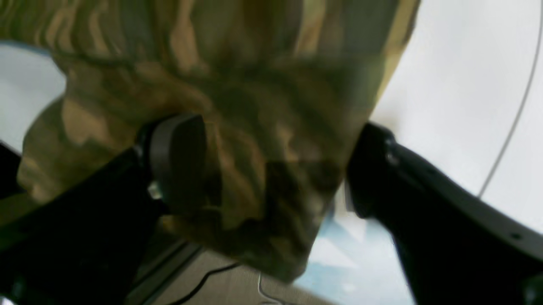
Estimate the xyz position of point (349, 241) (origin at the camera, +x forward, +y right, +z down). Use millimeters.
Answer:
(115, 39, 44)

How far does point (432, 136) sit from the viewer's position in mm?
99

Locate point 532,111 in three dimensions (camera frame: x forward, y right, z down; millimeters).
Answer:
(89, 101, -16)

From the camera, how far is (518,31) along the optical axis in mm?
85

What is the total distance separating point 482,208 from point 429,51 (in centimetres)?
6.9

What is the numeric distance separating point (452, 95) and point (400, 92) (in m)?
0.020

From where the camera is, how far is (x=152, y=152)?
72mm

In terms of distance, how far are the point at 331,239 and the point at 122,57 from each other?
136 mm

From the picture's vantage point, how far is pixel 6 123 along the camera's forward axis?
0.536ft

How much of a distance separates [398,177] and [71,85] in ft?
0.511

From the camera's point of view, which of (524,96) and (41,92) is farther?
(41,92)

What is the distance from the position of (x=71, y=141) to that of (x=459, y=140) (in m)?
0.188

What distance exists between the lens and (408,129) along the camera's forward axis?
100 mm

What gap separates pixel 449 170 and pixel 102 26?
0.171 metres

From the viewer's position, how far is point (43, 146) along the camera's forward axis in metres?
0.128

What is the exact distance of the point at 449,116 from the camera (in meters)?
0.096

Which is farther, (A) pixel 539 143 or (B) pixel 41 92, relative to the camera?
(B) pixel 41 92

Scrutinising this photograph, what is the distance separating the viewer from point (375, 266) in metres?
0.114

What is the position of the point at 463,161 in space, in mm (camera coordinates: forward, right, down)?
(97, 81, 4)

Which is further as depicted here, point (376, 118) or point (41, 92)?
point (41, 92)

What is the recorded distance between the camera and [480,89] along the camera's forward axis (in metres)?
0.091
